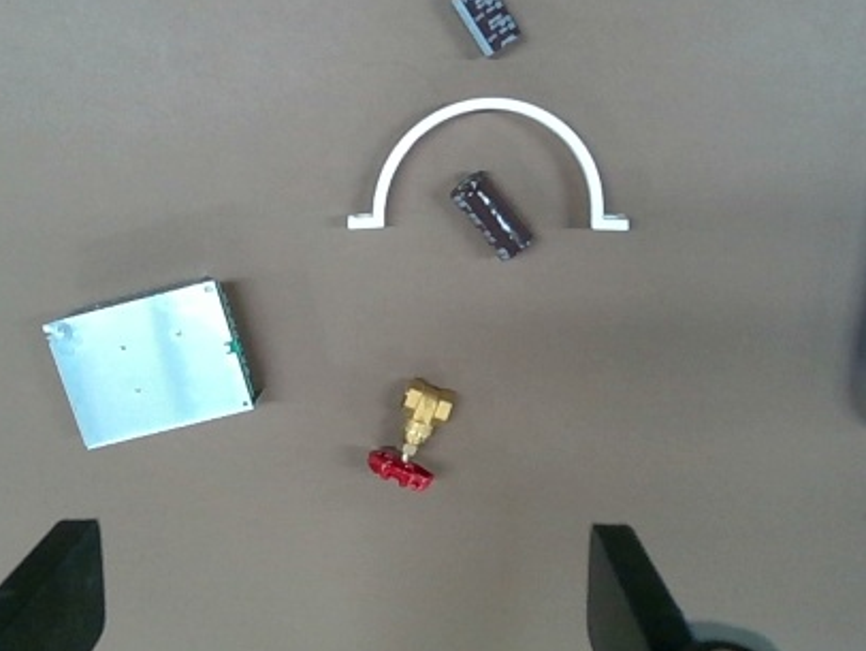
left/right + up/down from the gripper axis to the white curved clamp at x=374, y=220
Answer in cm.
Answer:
Move 0.7 centimeters left and 5.0 centimeters up.
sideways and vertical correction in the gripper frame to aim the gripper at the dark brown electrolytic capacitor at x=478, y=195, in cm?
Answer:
Move 6.7 centimeters right and 6.8 centimeters up.
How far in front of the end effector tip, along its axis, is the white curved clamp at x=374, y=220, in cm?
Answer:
Approx. 42.8 centimeters.
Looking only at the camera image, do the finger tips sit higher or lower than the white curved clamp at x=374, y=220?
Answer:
In the camera image, the finger tips appear lower than the white curved clamp at x=374, y=220.
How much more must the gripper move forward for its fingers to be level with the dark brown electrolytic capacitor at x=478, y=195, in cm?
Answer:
The dark brown electrolytic capacitor at x=478, y=195: 42.5 centimeters.
